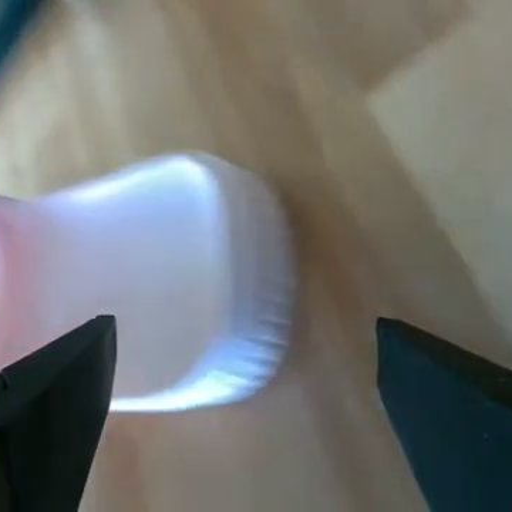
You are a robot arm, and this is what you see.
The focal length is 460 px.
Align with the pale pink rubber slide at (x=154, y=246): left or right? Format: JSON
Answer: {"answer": "left"}
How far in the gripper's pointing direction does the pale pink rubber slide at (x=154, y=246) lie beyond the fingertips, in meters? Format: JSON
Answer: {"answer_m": 0.055}
